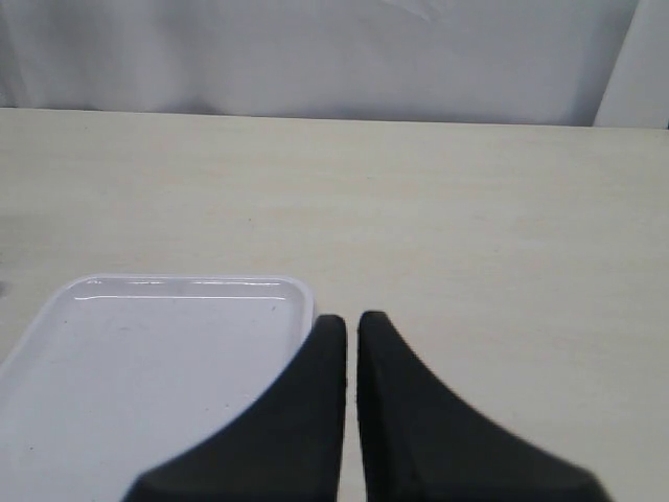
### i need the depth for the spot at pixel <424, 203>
Maybe 531mm.

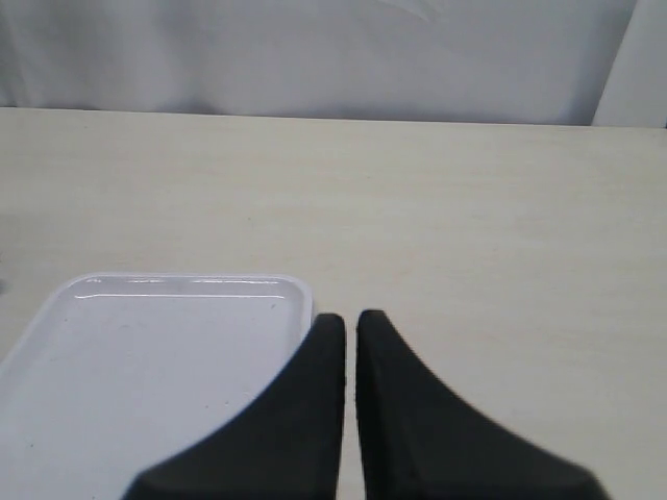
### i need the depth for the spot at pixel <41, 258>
Maybe 448mm.

